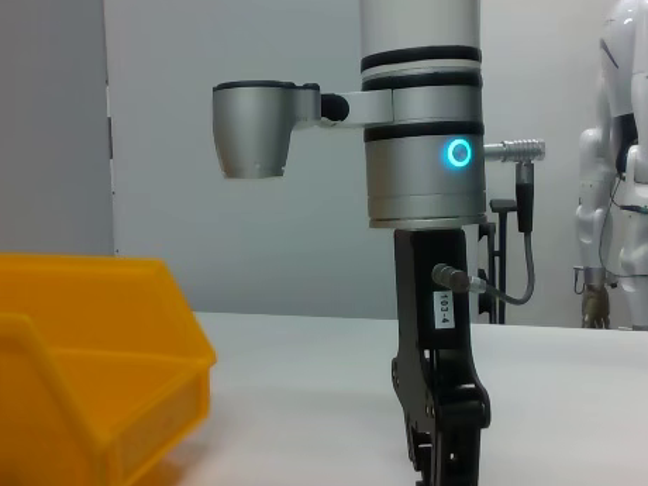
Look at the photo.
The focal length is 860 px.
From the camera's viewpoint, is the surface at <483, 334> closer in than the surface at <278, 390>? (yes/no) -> No
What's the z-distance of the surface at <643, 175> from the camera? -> 71.1 in
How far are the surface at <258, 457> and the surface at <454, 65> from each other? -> 10.7 in
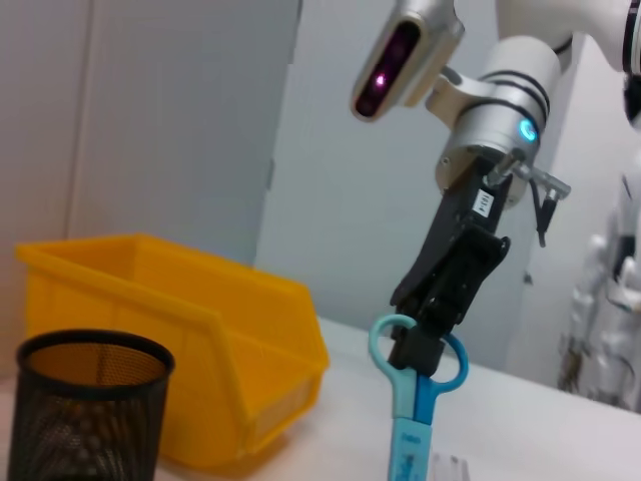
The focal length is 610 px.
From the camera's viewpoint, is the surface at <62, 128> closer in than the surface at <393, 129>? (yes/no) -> Yes
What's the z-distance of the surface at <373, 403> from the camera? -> 24.1 in
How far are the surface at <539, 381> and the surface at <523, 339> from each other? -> 7.1 in
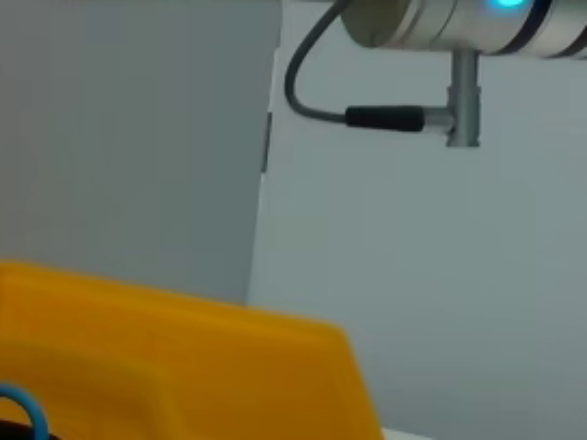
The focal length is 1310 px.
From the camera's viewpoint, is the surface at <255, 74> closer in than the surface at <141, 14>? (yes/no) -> No
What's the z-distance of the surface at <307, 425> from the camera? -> 21.6 in
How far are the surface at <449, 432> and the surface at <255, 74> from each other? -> 11.3 in
